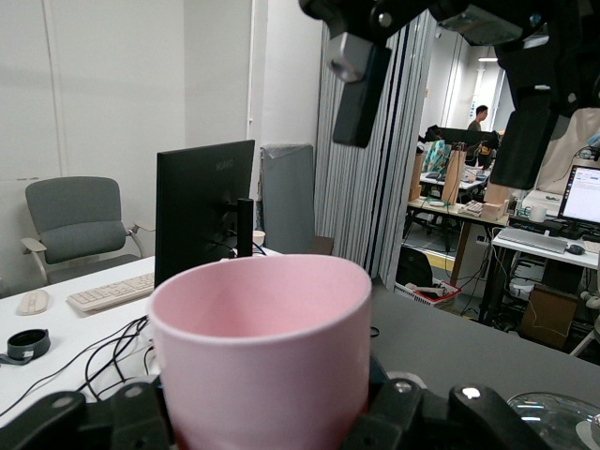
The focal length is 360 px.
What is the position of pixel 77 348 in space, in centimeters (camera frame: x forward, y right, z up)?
(82.4, -51.7, -27.3)

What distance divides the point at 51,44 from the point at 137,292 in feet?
5.215

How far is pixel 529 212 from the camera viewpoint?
2.346m

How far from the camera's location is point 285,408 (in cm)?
9.3

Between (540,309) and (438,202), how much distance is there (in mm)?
975

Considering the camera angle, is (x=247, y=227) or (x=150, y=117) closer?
(x=247, y=227)

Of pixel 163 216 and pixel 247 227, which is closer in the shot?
pixel 163 216

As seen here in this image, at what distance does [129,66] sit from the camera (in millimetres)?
2165

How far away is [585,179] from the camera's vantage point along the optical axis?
212.1 cm

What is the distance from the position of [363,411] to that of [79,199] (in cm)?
223.7

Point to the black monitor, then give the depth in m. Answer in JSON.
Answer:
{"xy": [204, 212], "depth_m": 0.859}

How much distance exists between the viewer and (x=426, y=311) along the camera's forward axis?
3.696 feet

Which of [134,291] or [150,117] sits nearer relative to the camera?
[134,291]

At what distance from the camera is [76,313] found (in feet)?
3.137

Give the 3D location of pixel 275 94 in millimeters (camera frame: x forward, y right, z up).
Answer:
(2213, -171, 823)

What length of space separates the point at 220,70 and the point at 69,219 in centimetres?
124.1

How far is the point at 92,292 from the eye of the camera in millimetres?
1039

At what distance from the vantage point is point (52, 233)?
185.5 cm
